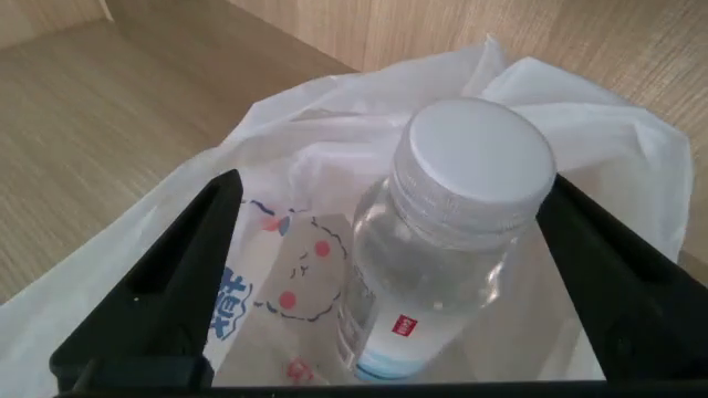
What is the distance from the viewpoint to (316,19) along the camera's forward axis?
391 millimetres

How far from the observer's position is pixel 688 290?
7.3 centimetres

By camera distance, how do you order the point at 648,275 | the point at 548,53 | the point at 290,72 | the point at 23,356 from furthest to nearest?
the point at 290,72 → the point at 548,53 → the point at 23,356 → the point at 648,275

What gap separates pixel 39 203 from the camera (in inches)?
10.48

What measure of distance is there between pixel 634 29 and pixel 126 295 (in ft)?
1.006

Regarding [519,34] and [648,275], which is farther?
[519,34]

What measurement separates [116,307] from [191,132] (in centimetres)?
27.0

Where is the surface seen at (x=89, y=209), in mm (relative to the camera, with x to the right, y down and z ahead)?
(-194, 7, 265)

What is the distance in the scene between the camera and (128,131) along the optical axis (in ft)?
1.017

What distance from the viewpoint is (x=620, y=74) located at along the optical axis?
254 mm

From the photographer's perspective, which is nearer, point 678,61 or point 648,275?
point 648,275

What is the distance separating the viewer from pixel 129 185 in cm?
27.8

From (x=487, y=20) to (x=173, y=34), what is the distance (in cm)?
32.2

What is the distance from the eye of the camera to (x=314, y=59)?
380mm

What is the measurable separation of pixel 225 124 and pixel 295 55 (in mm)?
117

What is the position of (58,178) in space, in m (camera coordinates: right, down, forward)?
(-0.230, -0.016, 0.280)

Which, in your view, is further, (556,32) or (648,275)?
(556,32)

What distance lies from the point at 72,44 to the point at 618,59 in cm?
49.8

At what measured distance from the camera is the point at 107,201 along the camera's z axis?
0.269 metres

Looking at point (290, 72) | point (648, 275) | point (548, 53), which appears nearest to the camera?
point (648, 275)

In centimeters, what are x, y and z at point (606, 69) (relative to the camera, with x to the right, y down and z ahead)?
(18.0, -9.3, 25.7)

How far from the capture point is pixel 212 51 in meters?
0.377

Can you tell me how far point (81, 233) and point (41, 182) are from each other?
65 millimetres
